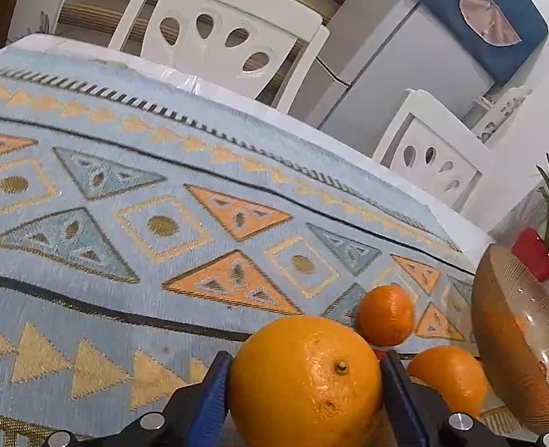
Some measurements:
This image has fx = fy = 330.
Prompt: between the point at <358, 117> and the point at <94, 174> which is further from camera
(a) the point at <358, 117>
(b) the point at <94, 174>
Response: a

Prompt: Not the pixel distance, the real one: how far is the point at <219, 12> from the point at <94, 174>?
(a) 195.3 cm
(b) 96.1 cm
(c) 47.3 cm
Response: c

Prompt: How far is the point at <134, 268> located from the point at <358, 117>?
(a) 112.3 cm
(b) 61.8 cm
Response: a

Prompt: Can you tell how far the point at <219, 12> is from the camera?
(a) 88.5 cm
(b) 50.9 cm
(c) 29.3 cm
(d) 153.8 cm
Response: b

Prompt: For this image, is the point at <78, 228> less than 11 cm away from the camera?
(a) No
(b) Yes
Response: a

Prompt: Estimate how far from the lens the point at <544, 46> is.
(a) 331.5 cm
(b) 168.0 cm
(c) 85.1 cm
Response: c

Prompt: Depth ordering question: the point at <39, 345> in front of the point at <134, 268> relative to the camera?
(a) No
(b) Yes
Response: b

